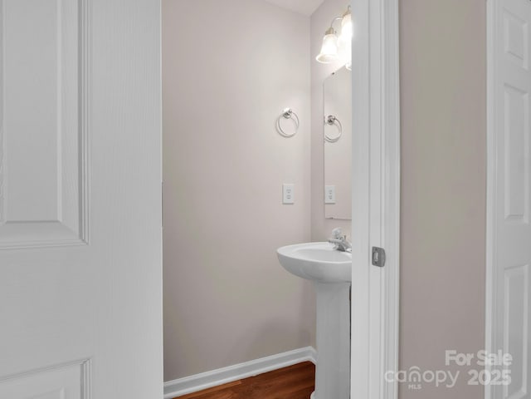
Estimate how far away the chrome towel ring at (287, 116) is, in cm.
197.7
